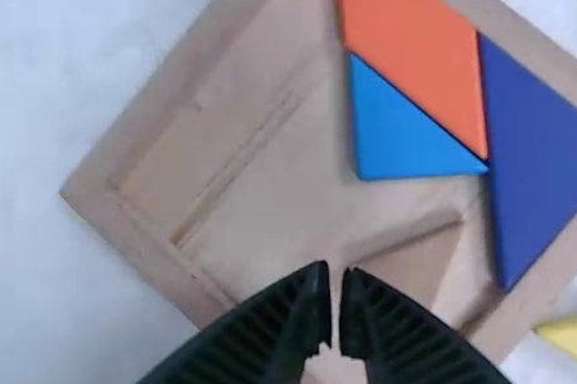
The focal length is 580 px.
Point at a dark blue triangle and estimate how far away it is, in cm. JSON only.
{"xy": [539, 159], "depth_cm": 14.9}
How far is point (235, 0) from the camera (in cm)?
16.2
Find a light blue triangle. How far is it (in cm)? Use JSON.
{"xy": [399, 131], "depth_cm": 15.6}
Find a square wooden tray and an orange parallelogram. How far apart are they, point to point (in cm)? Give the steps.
Square wooden tray: at (198, 50), depth ≈ 16.4 cm
Orange parallelogram: at (410, 30), depth ≈ 15.5 cm
Offset in the image plane ≈ 5.9 cm
Depth offset = 16.4 − 15.5 = 0.9 cm
Straight-line distance = √(offset in the image plane² + depth offset²) = √(5.9² + 0.9²) = 6.0 cm
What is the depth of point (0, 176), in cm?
17.4
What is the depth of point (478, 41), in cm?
15.3
